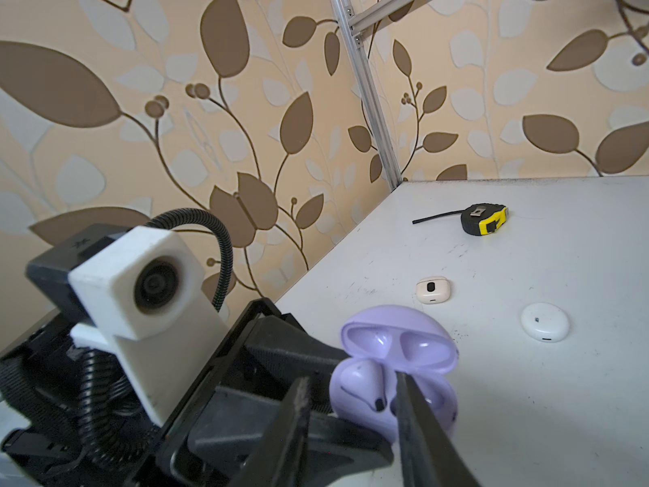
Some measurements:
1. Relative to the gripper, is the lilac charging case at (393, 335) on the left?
no
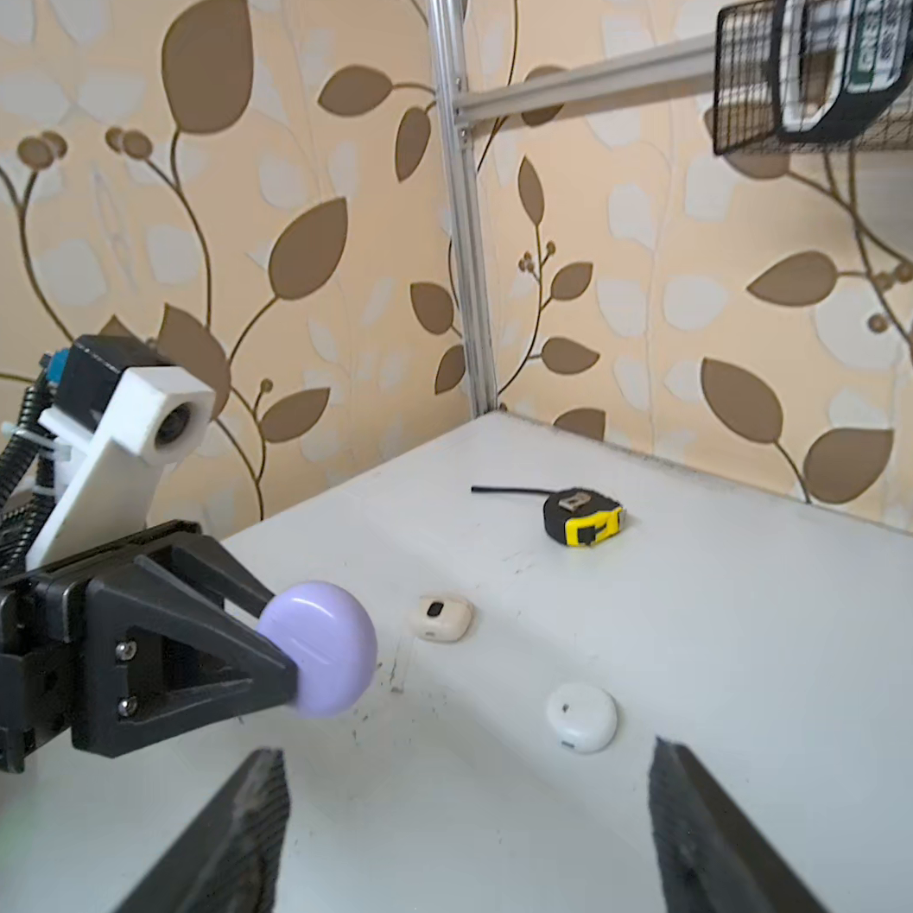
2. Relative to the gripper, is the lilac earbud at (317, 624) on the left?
yes
